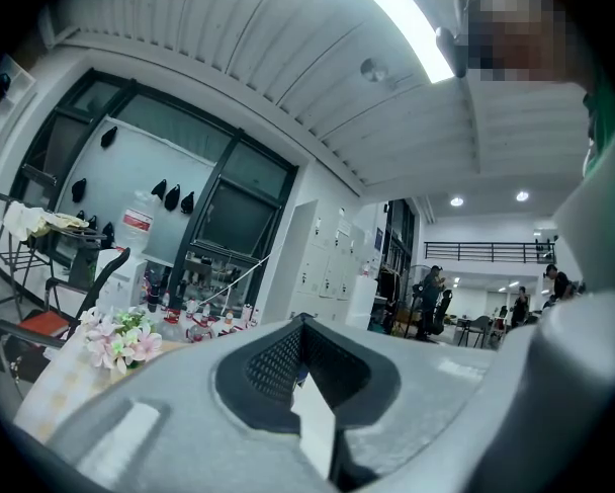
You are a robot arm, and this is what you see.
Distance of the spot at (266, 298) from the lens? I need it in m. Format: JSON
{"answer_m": 1.61}
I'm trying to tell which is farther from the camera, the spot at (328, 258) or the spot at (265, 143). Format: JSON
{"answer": "spot at (265, 143)"}
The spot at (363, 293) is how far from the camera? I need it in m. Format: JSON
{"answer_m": 1.93}
